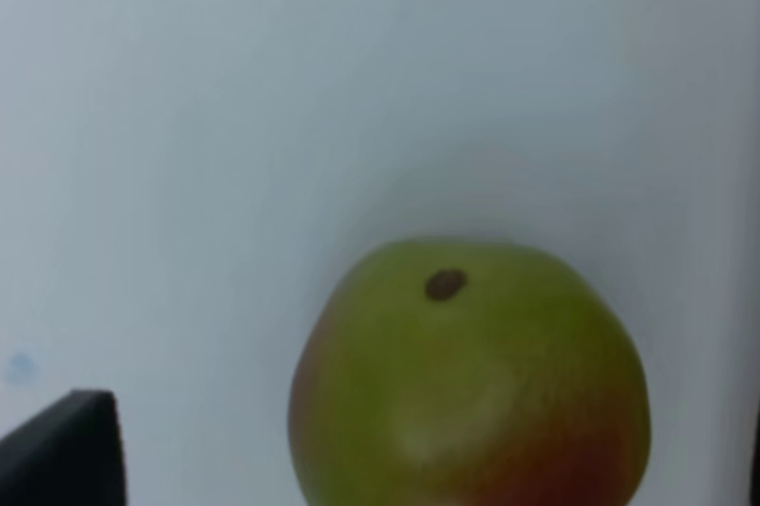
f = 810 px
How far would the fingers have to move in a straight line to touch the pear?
approximately 2.1 centimetres
